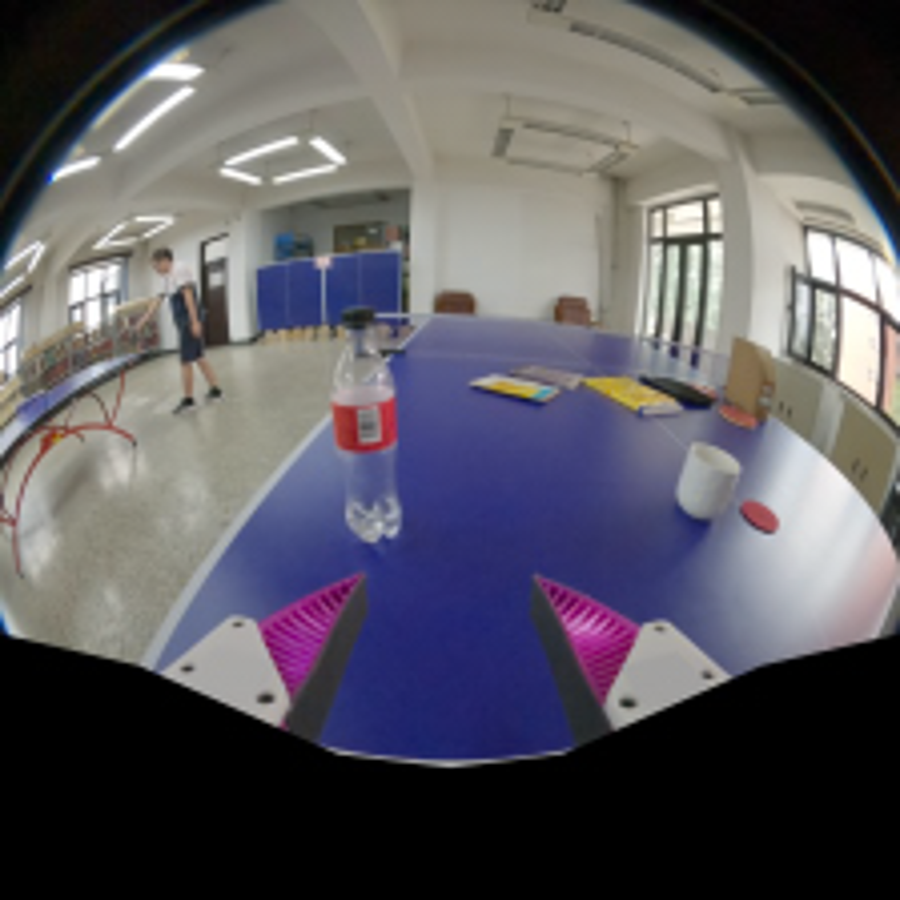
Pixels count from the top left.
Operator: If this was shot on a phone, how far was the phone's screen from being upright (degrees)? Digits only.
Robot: 27
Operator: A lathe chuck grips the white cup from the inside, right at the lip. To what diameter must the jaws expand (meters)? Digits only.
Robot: 0.08
